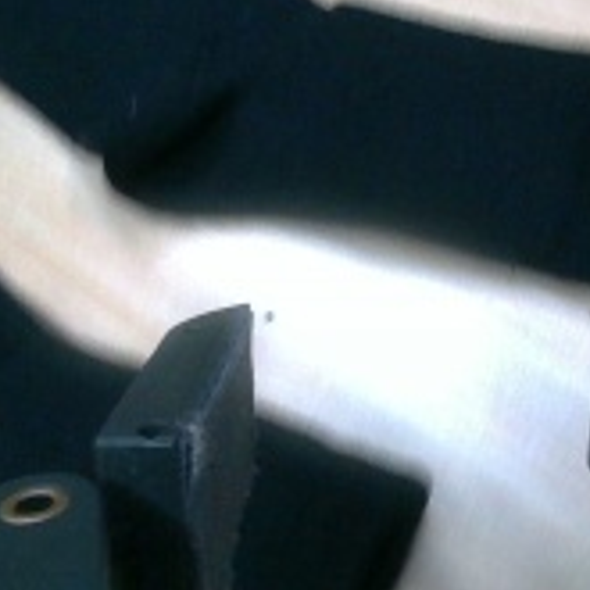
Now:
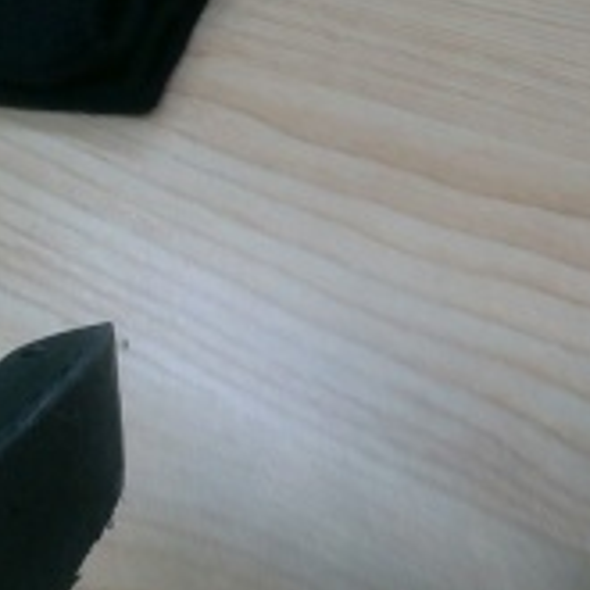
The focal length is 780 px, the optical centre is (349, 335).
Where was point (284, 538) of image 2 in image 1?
out of view
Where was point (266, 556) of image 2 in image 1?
out of view
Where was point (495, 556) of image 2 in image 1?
out of view
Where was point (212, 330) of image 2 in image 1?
out of view
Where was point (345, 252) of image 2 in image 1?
out of view
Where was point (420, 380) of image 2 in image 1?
out of view
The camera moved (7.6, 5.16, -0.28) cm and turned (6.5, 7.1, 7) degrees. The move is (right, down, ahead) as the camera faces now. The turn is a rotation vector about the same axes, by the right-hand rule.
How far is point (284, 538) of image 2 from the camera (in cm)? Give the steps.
Same point in image 1: out of view, so can't triangulate
Depth by eye ≈ 12.6 cm
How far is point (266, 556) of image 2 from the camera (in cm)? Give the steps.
Same point in image 1: out of view, so can't triangulate
Depth by eye ≈ 12.4 cm
